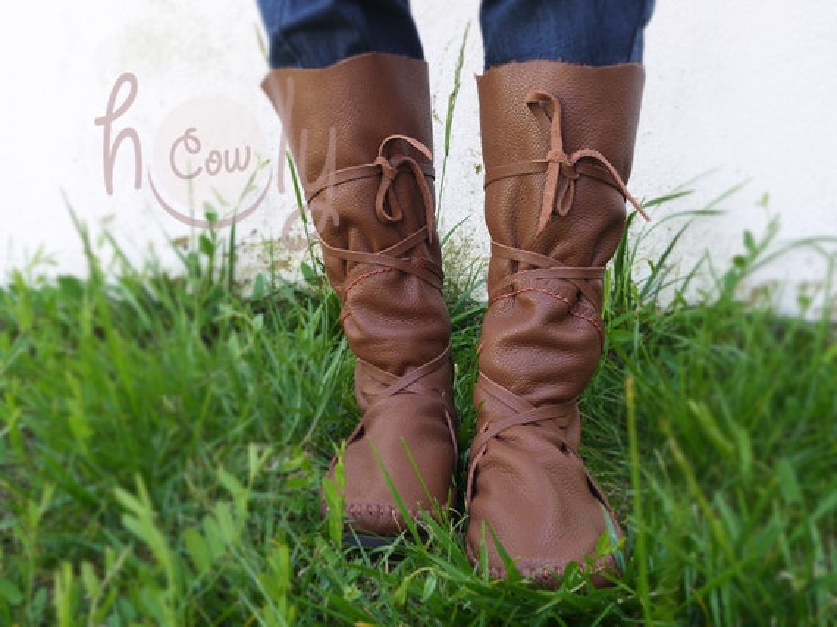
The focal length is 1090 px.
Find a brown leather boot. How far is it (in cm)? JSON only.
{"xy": [546, 307], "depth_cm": 83.7}
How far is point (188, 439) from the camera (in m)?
0.594
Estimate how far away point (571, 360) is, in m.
0.852
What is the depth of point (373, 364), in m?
0.935
